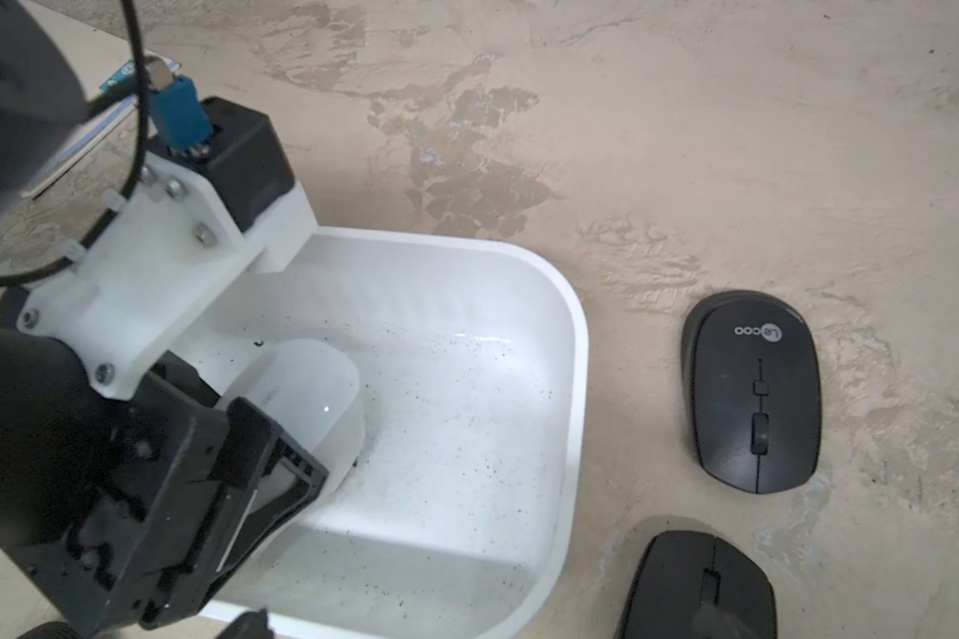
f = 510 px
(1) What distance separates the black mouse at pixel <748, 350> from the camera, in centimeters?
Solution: 24.6 centimeters
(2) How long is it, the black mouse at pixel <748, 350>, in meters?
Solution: 0.092 meters
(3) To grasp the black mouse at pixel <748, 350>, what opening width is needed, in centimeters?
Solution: 6.0 centimeters
